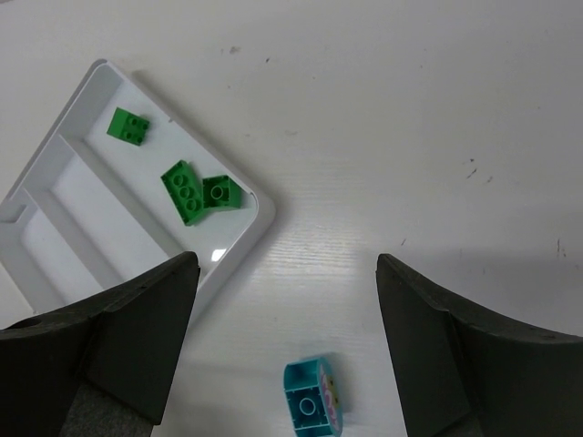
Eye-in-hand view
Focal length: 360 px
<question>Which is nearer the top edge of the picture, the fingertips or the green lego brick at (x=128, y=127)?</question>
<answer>the green lego brick at (x=128, y=127)</answer>
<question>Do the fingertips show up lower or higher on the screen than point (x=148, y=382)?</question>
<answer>higher</answer>
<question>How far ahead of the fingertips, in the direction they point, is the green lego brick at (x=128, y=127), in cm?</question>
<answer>23.8</answer>
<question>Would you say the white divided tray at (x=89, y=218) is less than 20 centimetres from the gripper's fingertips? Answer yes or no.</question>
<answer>no</answer>
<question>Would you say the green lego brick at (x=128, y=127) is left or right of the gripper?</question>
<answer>left</answer>
